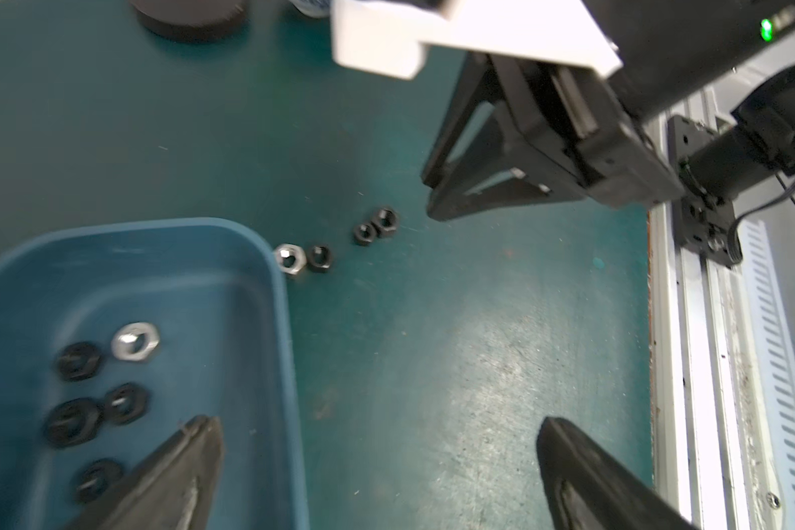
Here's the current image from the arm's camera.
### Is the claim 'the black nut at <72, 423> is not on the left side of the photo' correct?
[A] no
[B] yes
A

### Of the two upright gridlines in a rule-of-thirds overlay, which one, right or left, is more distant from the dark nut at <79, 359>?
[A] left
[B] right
B

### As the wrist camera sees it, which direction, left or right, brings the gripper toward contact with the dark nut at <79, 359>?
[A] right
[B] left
B

